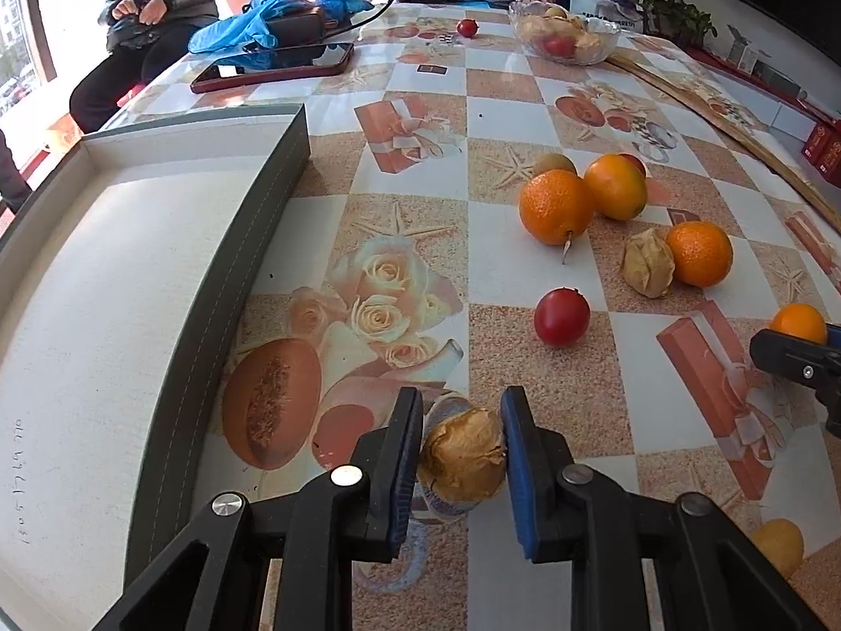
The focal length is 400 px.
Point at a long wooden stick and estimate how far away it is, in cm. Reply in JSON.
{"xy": [625, 63], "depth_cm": 37.6}
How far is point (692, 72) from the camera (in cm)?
41.9
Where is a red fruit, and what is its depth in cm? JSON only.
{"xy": [560, 315], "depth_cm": 14.7}
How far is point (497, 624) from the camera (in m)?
0.09
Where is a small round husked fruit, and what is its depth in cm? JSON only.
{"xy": [557, 160], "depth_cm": 19.7}
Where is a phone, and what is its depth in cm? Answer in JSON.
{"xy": [308, 60], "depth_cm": 30.8}
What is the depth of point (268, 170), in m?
0.16
